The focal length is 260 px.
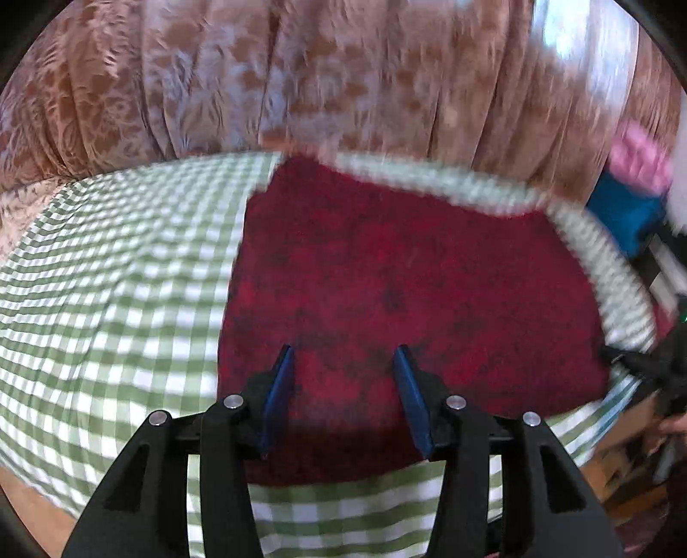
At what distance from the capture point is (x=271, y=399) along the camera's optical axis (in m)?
0.081

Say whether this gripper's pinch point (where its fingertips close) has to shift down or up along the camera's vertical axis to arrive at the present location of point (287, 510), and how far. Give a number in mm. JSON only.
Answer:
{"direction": "down", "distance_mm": 102}

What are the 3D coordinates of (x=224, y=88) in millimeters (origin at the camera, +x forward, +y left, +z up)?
(325, 204, 344)

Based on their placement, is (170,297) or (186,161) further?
(186,161)

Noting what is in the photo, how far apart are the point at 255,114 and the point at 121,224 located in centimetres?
30.3

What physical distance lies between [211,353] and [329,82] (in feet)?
1.543

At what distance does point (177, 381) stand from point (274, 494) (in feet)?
0.326

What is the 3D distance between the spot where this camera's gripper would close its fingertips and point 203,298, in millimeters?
141

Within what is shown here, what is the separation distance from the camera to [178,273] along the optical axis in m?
0.216

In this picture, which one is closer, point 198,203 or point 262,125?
point 198,203

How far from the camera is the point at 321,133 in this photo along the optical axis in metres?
0.472

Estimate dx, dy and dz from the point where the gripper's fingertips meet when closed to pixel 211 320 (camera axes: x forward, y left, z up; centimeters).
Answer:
(5.9, 10.3, 0.9)

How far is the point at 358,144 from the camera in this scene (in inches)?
19.62

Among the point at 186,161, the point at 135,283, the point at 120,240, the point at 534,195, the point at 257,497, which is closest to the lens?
the point at 257,497

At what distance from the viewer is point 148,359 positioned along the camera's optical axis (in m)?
0.154

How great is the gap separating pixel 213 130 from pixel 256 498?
0.552m

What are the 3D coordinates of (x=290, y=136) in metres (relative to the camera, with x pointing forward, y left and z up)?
(0.470, 0.106, 0.310)

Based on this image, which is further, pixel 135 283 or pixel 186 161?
pixel 186 161

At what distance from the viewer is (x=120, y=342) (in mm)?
156

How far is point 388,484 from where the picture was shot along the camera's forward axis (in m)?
0.135

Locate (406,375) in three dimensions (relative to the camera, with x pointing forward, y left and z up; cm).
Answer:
(9.8, -2.5, -3.5)

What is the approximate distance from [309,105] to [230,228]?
321 mm

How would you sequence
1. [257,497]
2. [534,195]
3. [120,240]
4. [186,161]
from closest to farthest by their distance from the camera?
[257,497]
[120,240]
[186,161]
[534,195]

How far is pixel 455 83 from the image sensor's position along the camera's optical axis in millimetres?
371

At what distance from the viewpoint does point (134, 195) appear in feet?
1.004

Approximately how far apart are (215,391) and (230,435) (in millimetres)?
110

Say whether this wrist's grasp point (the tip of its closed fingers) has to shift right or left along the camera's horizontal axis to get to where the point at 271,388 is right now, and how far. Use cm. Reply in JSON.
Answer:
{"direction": "left", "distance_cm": 2.5}
